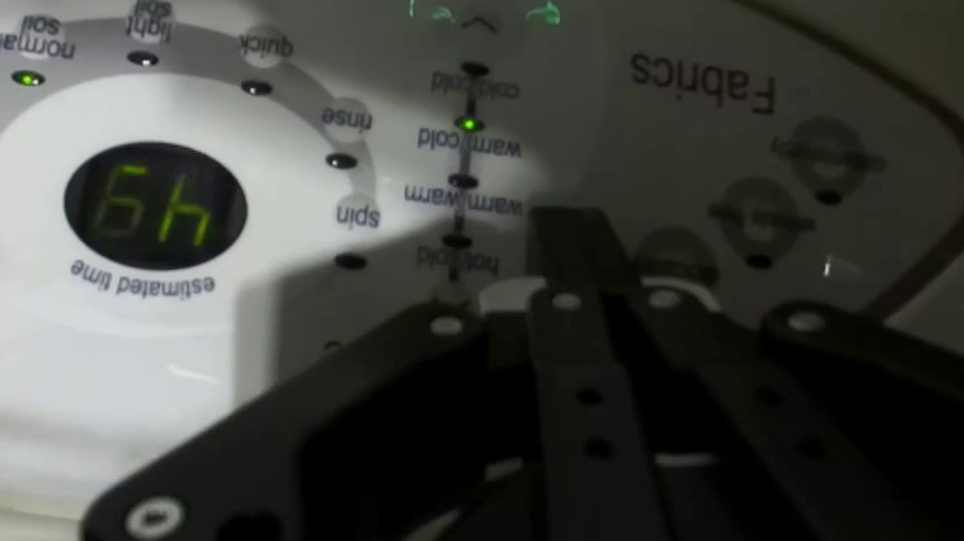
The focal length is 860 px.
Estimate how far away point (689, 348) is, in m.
0.113
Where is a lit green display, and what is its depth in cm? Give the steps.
Position in the image: (154, 206)
Endpoints: (65, 206), (246, 206)
Apparent size = 246 - 65 = 181 px
Actual size: about 3.4 cm
Depth = focal length * actual size / apparent size = 860 * 3.4 / 181 = 16.2 cm
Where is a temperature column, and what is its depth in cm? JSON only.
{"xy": [464, 181], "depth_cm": 17.6}
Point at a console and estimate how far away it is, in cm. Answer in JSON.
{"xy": [164, 388], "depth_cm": 15.8}
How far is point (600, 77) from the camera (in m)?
0.187
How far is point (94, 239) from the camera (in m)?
0.163
